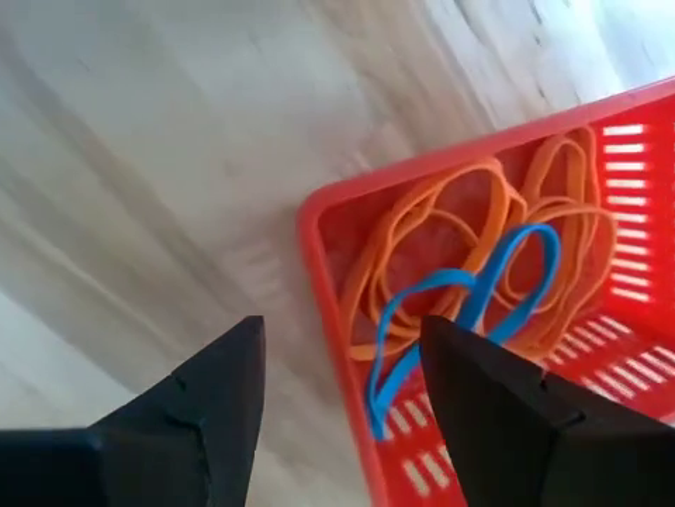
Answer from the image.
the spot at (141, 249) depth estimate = 14.6 centimetres.
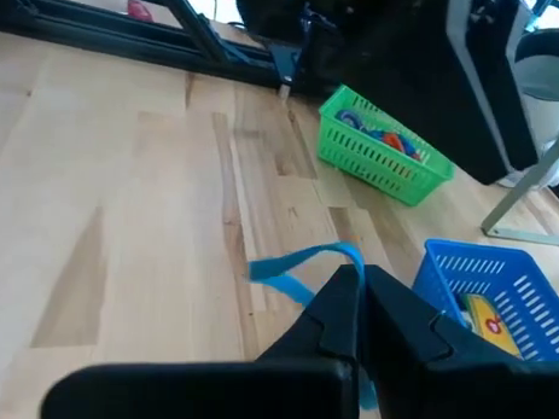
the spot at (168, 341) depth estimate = 24.8 centimetres.
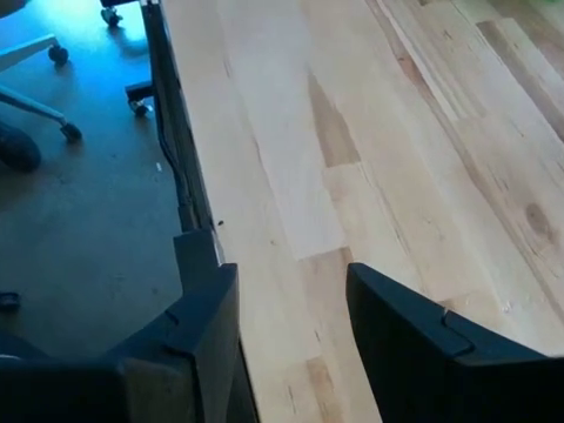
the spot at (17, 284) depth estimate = 99.5 centimetres.
